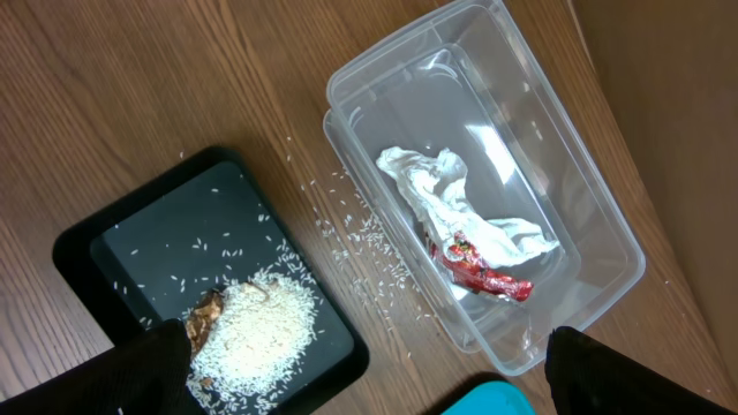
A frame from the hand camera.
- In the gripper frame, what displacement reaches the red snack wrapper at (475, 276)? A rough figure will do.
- 0.11m right, 0.17m down, 0.26m forward
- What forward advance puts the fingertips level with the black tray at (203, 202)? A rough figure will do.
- 0.28m
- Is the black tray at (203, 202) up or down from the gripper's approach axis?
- down
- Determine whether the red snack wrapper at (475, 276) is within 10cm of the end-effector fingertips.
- no
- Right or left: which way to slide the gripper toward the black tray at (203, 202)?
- left
